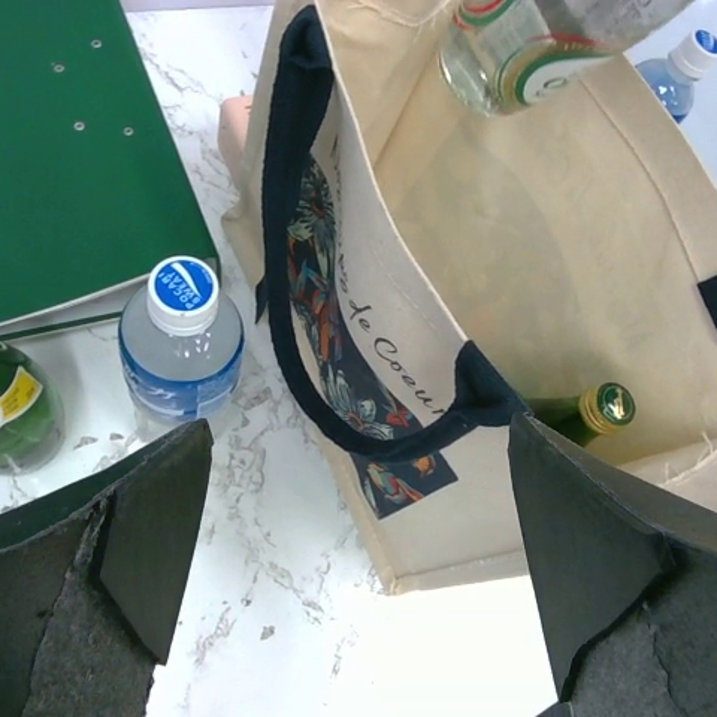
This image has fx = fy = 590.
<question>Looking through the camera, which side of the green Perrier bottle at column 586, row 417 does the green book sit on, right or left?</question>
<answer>left</answer>
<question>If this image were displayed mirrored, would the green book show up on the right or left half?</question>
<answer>right</answer>
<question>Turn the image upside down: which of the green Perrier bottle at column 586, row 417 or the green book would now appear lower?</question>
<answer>the green book</answer>
